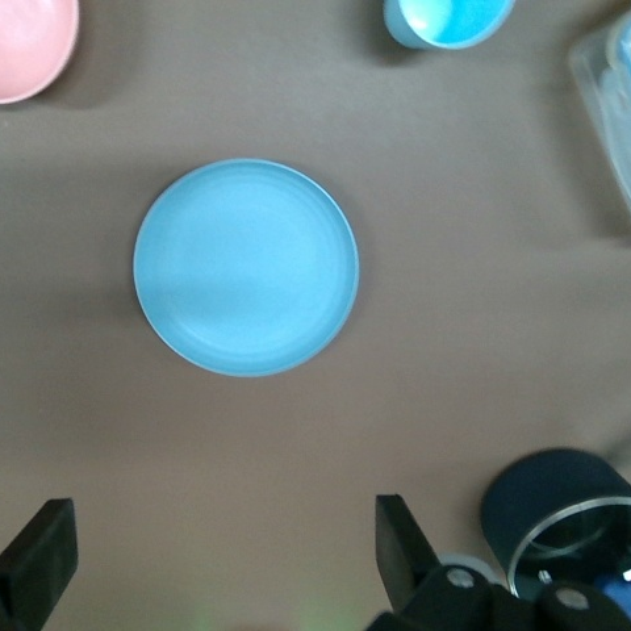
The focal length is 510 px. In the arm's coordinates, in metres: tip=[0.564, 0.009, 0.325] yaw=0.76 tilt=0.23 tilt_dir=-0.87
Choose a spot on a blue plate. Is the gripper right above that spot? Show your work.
Blue plate: pixel (247, 268)
Where the gripper would land: (249, 260)
Gap right in the image ≈ -0.002 m
Gap up in the image ≈ -0.008 m
Image right, in the arm's axes = (cos(yaw), sin(yaw)) = (cos(0.76), sin(0.76)) = (0.725, 0.689)
Image up, in the arm's axes = (-sin(yaw), cos(yaw)) = (-0.689, 0.725)
Move = gap right * image right + gap up * image up = -0.002 * (0.725, 0.689) + (-0.008) * (-0.689, 0.725) = (0.004, -0.007) m
New position = tip + move = (0.564, 0.009) + (0.004, -0.007) = (0.568, 0.002) m
Length of the move = sqrt(0.004^2 + (-0.007)^2) = 0.008 m
Lined up (within 0.02 m)? 0.008 < 0.02, so yes
